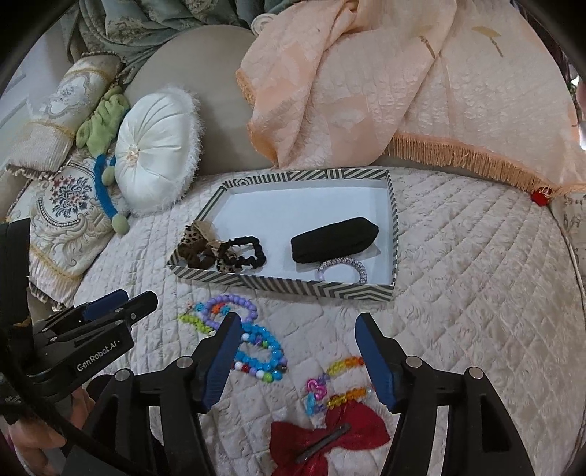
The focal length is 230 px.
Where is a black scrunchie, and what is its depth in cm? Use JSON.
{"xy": [259, 258], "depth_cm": 31.0}
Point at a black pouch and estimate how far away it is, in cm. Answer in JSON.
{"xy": [348, 237], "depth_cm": 26.6}
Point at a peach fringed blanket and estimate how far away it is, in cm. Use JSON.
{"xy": [342, 83], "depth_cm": 32.1}
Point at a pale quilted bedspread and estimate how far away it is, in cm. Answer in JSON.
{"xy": [487, 293], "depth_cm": 19.8}
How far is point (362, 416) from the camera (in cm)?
15.0
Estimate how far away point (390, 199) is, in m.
0.305
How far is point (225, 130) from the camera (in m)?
0.517
